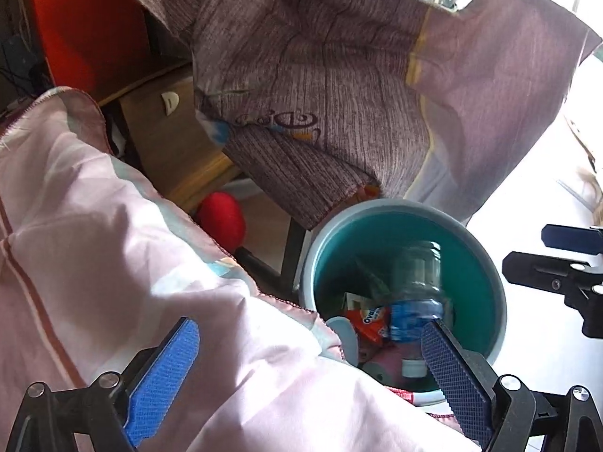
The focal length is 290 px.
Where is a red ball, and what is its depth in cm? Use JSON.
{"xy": [220, 217], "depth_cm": 67.8}
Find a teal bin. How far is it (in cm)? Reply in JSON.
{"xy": [369, 232], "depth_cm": 35.9}
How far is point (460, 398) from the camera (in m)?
0.07
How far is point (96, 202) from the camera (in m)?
0.18
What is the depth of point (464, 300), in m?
0.34
